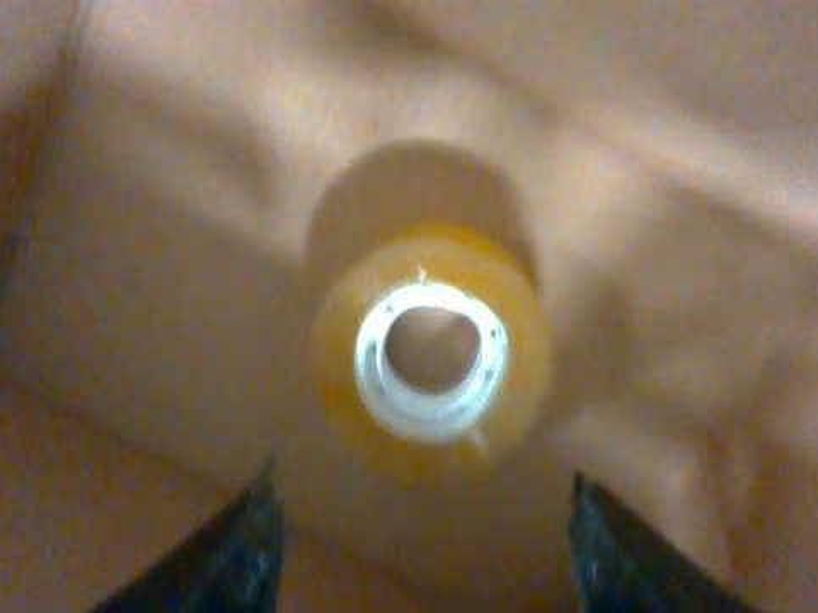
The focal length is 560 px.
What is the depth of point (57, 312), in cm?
14.4
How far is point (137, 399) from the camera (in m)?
0.15
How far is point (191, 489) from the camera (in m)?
0.15
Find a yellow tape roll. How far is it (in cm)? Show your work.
Location: (428, 433)
Endpoints: (398, 236), (465, 471)
Size in the image = √((465 − 398)² + (471 − 236)²) = 244 px
Real size ≈ 6.4 cm
Distance = focal length × real size ÷ size in the image = 560 × 6.4 ÷ 244 = 14.7 cm
